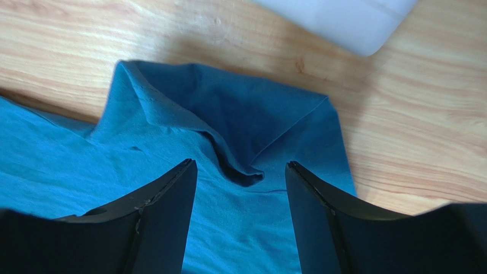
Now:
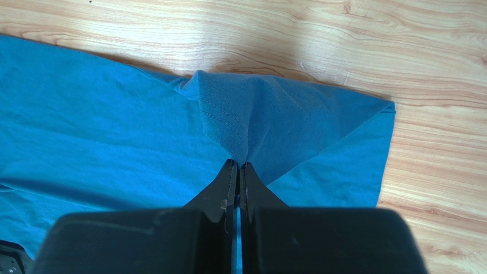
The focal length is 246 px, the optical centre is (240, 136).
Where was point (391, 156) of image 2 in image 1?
hidden
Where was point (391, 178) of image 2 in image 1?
hidden
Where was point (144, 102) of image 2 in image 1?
[64, 146]
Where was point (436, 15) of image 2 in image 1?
[428, 89]
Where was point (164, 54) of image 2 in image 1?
[75, 97]
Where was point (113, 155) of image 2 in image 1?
[46, 191]
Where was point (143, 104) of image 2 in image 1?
[64, 148]
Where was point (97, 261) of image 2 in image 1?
on the gripper
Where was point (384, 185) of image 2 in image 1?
hidden
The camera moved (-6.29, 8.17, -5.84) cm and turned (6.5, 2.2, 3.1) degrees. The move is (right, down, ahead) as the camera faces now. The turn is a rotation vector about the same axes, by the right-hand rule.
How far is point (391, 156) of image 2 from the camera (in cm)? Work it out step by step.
In image 1: hidden, so can't triangulate
Depth by eye: about 25.5 cm
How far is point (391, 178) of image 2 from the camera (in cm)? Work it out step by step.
In image 1: hidden, so can't triangulate
Depth by eye: about 26.6 cm
